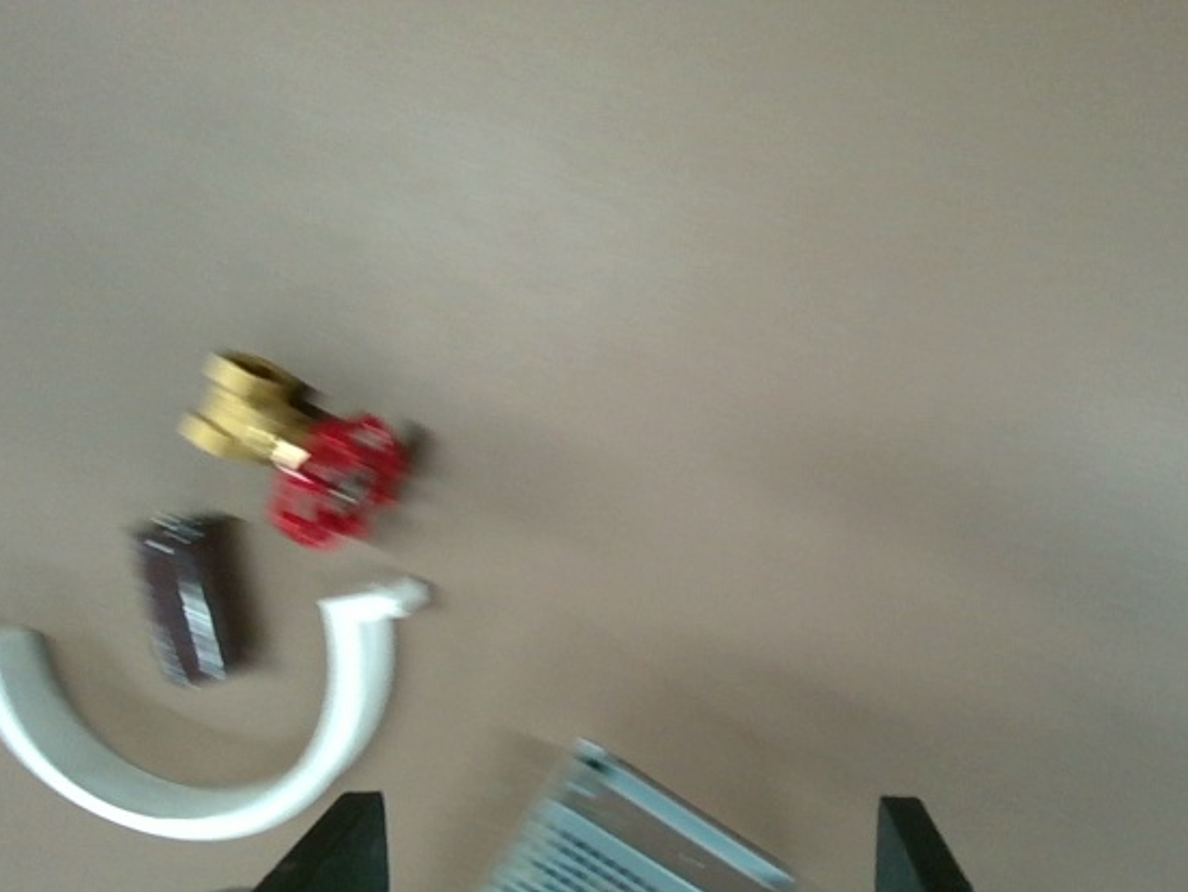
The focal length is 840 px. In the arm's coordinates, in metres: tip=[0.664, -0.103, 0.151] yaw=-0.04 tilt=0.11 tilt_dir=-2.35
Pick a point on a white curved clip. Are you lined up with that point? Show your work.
White curved clip: at (44, 731)
Going straight down, the gripper lands at: (688, 619)
Gap right in the image ≈ -0.263 m
Gap up in the image ≈ -0.048 m
Image right, in the arm's axes = (cos(yaw), sin(yaw)) = (cos(-0.04), sin(-0.04)) = (0.999, -0.040)
Image up, in the arm's axes = (-sin(yaw), cos(yaw)) = (0.040, 0.999)
Move = gap right · image right + gap up · image up = -0.263 · (0.999, -0.040) + (-0.048) · (0.040, 0.999) = (-0.265, -0.037) m
Goal = tip + move = (0.664, -0.103) + (-0.265, -0.037) = (0.399, -0.140) m
Distance to move = √((-0.265)² + (-0.037)²) = 0.268 m
Lined up (within 0.02 m)? 0.268 ≥ 0.02, so no
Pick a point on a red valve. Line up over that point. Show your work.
Red valve: at (325, 499)
Going straight down, the gripper lands at: (688, 619)
Gap right in the image ≈ -0.118 m
Gap up in the image ≈ 0.051 m
Image right, in the arm's axes = (cos(yaw), sin(yaw)) = (cos(-0.04), sin(-0.04)) = (0.999, -0.040)
Image up, in the arm's axes = (-sin(yaw), cos(yaw)) = (0.040, 0.999)
Move = gap right · image right + gap up · image up = -0.118 · (0.999, -0.040) + 0.051 · (0.040, 0.999) = (-0.116, 0.056) m
Goal = tip + move = (0.664, -0.103) + (-0.116, 0.056) = (0.548, -0.047) m
Distance to move = √((-0.116)² + 0.056²) = 0.129 m
Lined up before the move (within 0.02 m)? 0.129 ≥ 0.02, so no
